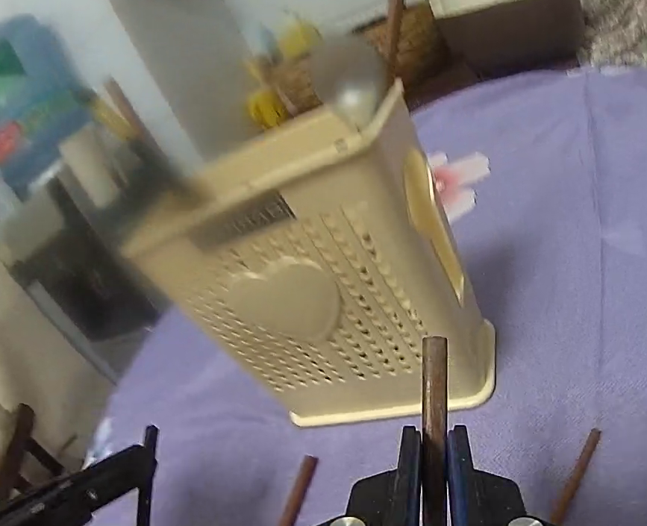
- Is the point at 627,158 farther from the camera than the point at 384,1, or is it the other way around? Reply in plain English.
- Farther: the point at 384,1
- how far the point at 292,12 from the point at 354,27
Answer in inches. Roughly is fine. Reply in plain English.
- Around 8 inches, point to point.
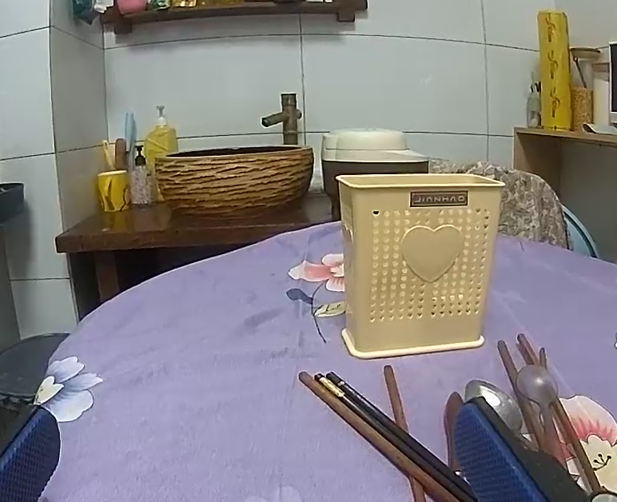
- Is the point at 312,457 farther from the camera than the point at 42,60, or is it the other way around? Reply in plain English.
- Farther: the point at 42,60
- how far the point at 309,255 from the point at 312,457
Answer in inches. Roughly is fine. Reply in plain English.
- Around 18 inches, point to point.
